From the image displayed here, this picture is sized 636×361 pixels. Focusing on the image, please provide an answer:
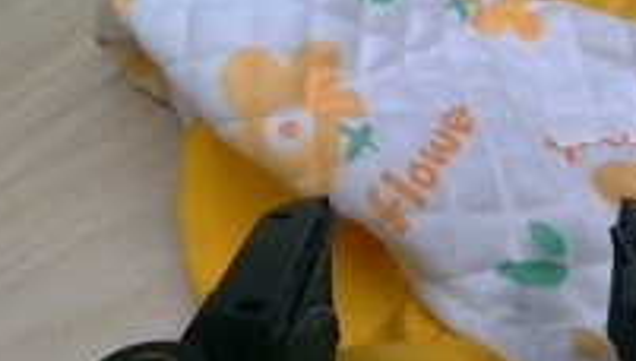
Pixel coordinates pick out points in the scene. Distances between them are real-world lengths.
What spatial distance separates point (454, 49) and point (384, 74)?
2.2 cm

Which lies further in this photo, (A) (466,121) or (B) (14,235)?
(B) (14,235)

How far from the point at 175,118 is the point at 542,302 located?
0.343 feet

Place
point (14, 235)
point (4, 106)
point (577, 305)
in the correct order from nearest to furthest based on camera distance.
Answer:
point (577, 305)
point (14, 235)
point (4, 106)

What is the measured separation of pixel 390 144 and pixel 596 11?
0.074 meters

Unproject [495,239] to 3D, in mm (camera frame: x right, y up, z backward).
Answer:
(27, -9, -103)

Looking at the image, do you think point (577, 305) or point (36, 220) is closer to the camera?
point (577, 305)

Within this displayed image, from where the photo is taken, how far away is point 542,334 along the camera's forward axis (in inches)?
3.78

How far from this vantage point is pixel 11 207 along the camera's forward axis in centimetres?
15.9

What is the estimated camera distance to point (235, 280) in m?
0.079

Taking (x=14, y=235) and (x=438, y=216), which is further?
(x=14, y=235)

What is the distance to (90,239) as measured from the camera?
0.153m

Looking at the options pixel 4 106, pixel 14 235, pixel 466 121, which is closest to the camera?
pixel 466 121

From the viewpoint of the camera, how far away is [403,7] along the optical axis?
0.151m

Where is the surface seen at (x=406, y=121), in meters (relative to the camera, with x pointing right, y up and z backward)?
(0.016, 0.010, -0.121)

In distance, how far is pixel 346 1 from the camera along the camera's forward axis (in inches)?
5.79

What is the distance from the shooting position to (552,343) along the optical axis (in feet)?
0.312

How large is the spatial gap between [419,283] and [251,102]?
50 millimetres

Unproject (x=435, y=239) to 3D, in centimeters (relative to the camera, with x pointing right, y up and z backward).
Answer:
(1.8, -0.9, -10.3)

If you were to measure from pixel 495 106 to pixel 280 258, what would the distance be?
0.206 ft

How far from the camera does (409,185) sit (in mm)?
109

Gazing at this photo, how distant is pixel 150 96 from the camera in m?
0.176

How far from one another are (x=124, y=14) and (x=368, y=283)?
0.256ft
